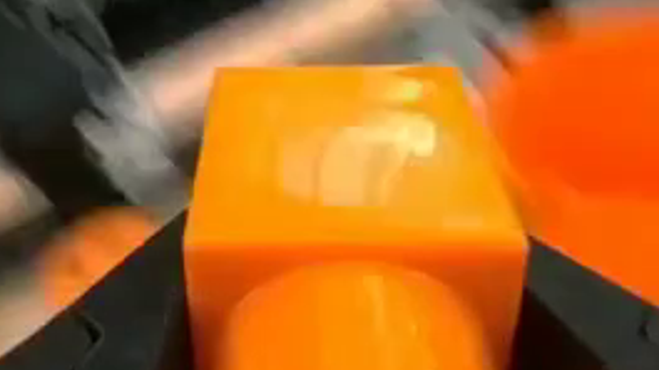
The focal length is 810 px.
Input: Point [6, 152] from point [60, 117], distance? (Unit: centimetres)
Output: About 4.9 cm.
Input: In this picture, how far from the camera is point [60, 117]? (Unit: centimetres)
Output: About 56.4 cm.
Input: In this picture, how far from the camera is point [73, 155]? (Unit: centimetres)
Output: About 60.7 cm.
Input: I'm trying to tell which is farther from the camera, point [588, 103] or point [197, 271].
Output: Point [588, 103].
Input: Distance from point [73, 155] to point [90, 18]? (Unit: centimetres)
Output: About 169.9 cm.
